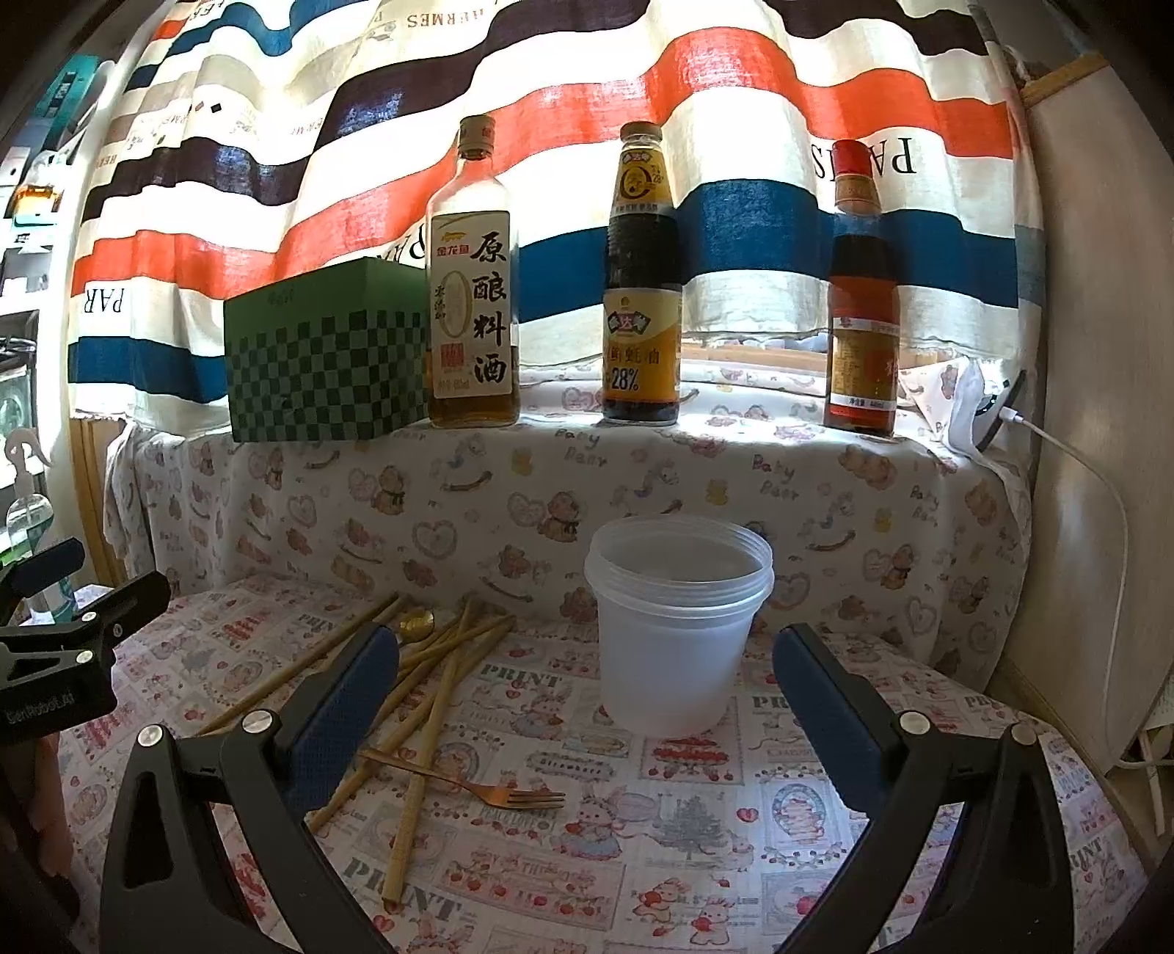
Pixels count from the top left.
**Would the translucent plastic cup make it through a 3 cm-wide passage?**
Nope

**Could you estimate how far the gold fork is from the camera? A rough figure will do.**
18 cm

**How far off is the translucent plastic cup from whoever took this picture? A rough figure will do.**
19 cm

